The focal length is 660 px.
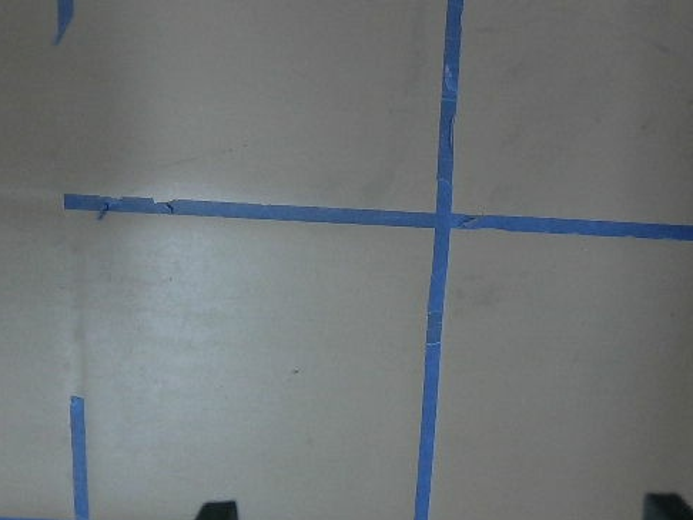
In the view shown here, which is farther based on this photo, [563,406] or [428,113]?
[563,406]

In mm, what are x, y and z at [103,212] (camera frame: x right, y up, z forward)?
(-159, 31, 447)

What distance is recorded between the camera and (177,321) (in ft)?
1.495

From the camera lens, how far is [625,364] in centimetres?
43.6

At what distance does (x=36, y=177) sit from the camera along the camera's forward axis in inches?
17.58

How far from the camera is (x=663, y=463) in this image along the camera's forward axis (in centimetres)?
44.7

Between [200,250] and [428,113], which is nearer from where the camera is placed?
[428,113]

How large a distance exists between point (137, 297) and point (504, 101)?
27.3cm

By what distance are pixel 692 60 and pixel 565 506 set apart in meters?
0.310

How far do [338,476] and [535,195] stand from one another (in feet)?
0.777

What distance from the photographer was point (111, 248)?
0.451 metres

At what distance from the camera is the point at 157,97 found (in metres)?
0.430

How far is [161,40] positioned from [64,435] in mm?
279

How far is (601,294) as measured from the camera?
42.9cm

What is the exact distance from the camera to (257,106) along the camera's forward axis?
426mm

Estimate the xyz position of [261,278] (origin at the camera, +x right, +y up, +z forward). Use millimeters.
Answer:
(-56, -12, 446)

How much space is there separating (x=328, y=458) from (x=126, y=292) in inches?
7.05

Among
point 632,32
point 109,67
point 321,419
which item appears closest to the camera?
point 632,32

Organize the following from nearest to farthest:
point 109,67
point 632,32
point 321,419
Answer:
point 632,32 → point 109,67 → point 321,419

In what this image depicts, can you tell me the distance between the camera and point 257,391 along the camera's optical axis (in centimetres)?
46.0

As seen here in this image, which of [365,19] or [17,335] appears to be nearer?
[365,19]

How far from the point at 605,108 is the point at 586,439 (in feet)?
0.731

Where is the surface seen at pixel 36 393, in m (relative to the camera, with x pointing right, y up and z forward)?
(-0.216, -0.094, 0.474)
